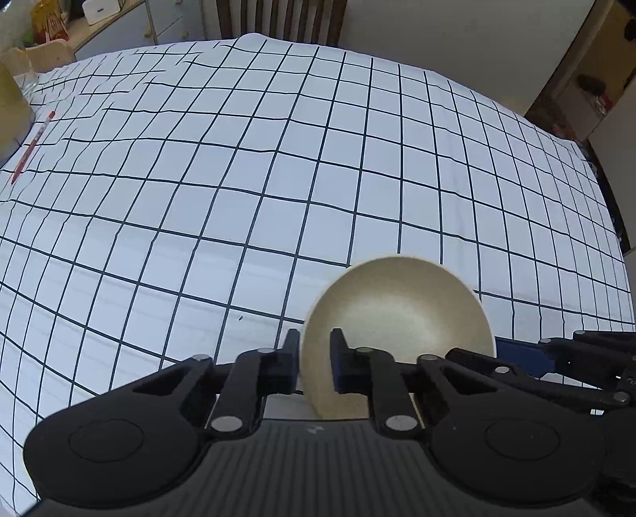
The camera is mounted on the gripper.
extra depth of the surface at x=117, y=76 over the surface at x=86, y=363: 13.1 cm
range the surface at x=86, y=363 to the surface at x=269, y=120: 27.9 cm
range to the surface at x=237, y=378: 8.1 cm
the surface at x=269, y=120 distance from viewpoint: 27.4 cm
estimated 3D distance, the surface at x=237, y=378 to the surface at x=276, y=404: 11.6 cm
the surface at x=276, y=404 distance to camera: 18.0 cm
